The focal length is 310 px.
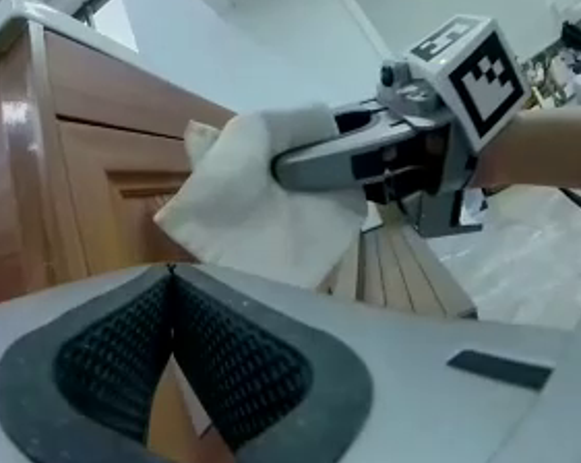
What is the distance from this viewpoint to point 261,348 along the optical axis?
8.7cm

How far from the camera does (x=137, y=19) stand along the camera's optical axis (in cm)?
313.0

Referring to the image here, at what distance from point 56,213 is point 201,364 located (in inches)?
5.03

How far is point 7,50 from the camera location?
143 millimetres

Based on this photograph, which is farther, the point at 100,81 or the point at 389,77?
the point at 389,77

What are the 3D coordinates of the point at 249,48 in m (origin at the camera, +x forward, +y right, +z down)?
(3.236, -0.374, -2.106)

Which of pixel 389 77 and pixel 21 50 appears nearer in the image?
pixel 21 50

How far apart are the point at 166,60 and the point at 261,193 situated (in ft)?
12.991

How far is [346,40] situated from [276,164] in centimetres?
363.4

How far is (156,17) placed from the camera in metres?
3.129

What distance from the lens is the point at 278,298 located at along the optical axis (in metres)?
0.103

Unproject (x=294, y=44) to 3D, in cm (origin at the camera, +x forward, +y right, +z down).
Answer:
(320.8, 16.8, -207.4)

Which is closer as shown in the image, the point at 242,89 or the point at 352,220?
the point at 352,220

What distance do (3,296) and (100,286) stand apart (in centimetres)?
17.1

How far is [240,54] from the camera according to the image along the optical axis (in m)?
3.254

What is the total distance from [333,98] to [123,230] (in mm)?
3451

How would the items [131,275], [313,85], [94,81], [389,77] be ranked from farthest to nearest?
[313,85]
[389,77]
[94,81]
[131,275]

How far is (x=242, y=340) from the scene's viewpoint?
91 millimetres

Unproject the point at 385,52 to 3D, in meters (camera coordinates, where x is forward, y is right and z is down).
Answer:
(3.163, 1.162, -1.830)

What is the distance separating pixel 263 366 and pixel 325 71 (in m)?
3.642

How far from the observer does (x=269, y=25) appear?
317.6 cm

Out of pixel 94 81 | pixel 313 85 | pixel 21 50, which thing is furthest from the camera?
pixel 313 85

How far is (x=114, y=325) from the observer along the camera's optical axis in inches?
3.21
